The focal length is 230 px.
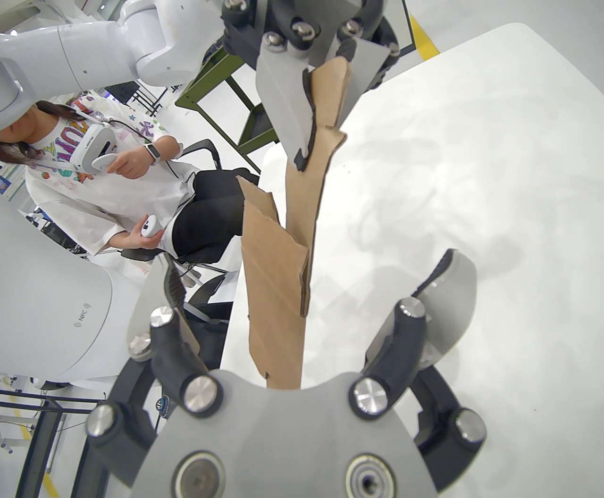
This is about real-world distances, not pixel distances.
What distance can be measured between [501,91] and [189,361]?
469mm

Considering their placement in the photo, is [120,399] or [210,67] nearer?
[120,399]

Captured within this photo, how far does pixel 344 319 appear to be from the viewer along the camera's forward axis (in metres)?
0.303

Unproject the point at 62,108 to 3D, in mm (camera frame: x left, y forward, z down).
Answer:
(680, 602, -367)

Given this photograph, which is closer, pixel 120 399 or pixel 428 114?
pixel 120 399

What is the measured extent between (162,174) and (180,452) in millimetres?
863

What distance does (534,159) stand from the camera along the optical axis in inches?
9.48

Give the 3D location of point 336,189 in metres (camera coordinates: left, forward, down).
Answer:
(-0.075, 0.412, -0.082)

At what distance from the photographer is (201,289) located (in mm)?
897

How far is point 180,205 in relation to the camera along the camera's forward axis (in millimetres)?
777

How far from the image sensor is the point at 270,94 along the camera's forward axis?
0.090m

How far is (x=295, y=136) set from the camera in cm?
8.7

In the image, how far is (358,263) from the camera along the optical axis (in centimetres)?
32.5

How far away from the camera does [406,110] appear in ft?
1.262

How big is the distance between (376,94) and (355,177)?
0.663ft

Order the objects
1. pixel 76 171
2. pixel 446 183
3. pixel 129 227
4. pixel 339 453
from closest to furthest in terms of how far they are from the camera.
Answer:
pixel 339 453
pixel 446 183
pixel 76 171
pixel 129 227

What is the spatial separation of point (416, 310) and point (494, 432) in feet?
0.735

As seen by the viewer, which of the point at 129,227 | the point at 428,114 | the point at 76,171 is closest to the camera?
the point at 428,114

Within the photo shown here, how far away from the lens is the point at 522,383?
0.572 feet

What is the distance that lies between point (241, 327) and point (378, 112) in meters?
0.483

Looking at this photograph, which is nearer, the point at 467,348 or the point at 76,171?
the point at 467,348

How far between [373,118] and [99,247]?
2.995 ft

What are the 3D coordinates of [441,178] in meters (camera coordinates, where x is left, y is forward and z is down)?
(-0.203, 0.302, -0.078)
